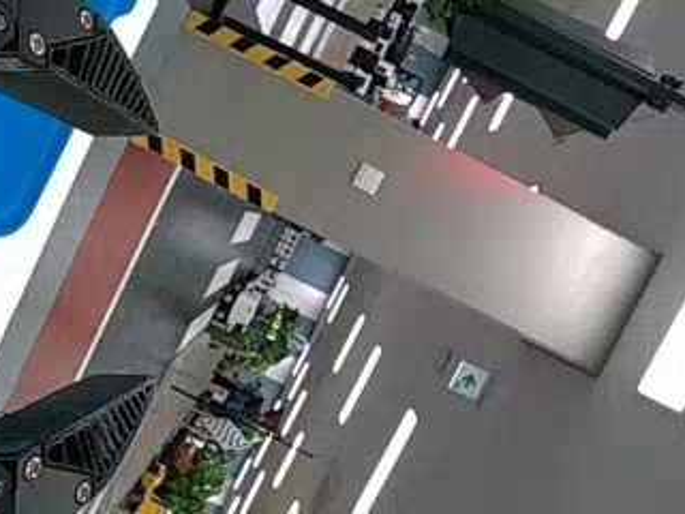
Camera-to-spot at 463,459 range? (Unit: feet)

Its depth is about 10.7 feet.

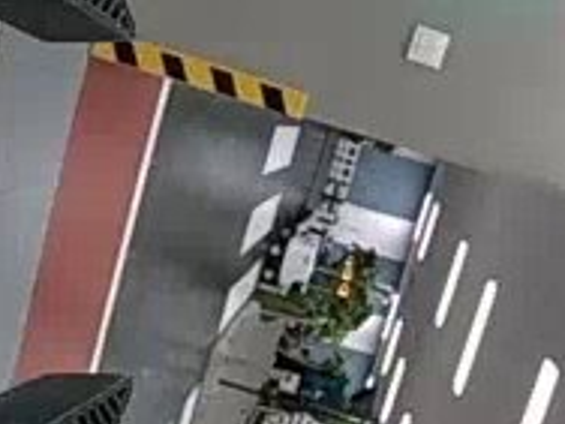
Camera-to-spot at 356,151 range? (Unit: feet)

Its depth is about 49.6 feet.

